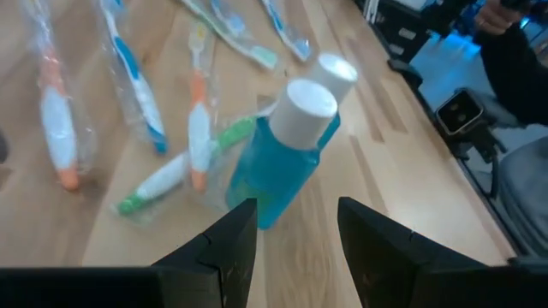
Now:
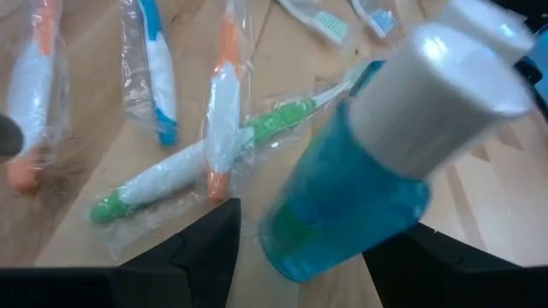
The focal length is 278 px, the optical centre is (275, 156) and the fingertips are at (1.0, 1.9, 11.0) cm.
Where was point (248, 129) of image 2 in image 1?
[215, 142]
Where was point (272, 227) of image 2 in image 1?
[234, 194]
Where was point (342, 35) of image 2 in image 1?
[273, 62]
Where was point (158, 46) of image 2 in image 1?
[141, 84]
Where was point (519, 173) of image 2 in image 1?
[405, 149]
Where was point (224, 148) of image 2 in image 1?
[202, 156]
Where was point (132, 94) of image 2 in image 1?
[131, 119]
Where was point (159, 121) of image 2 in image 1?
[153, 136]
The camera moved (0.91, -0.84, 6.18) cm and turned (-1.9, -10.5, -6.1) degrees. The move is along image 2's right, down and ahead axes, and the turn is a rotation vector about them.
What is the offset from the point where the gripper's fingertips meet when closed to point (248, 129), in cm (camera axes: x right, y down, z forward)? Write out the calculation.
Match in image 1: (215, 142)
Lens distortion: small
With the camera's turn undone = (215, 142) rotated by (1.9, 10.5, 6.1) degrees = (269, 130)
Shift in x = 269 − 248 = 21 px
Pixels from centre = 269 − 275 = -6 px
Depth = (focal length × move right − pixels from centre × move ahead) / shift = (278 × 0.91 − (-6) × 6.18) / 21 = (252.98 − (-37.08)) / 21 = 290.06 / 21 = 13.8 cm
Right of the camera = (x − centre x) × depth / focal length = (248 − 275) × 13.8 / 278 = -1.3 cm
Down from the camera = (y − centre y) × depth / focal length = (129 − 156) × 13.8 / 278 = -1.3 cm
From the fingertips = (right, down, depth) − fingertips = (-1.3, -1.3, 13.8) − (1.0, 1.9, 11.0) = (-2.3, -3.2, 2.8) cm
Between the fingers? no
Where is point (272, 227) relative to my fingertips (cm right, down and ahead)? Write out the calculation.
Match in image 1: (234, 194)
Lens distortion: small
With the camera's turn undone = (234, 194) rotated by (1.9, 10.5, 6.1) degrees = (282, 182)
Shift in y = 182 − 227 = -45 px
Pixels from centre = 182 − 156 = 26 px
Depth = (focal length × move down − pixels from centre × move ahead) / shift = (278 × (-0.84) − 26 × 6.18) / (-45) = (-233.52 − 160.68) / (-45) = -394.2 / (-45) = 8.8 cm
Right of the camera = (x − centre x) × depth / focal length = (272 − 275) × 8.8 / 278 = -0.1 cm
Down from the camera = (y − centre y) × depth / focal length = (227 − 156) × 8.8 / 278 = 2.2 cm
From the fingertips = (right, down, depth) − fingertips = (-0.1, 2.2, 8.8) − (1.0, 1.9, 11.0) = (-1.1, 0.3, -2.2) cm
Between the fingers? yes
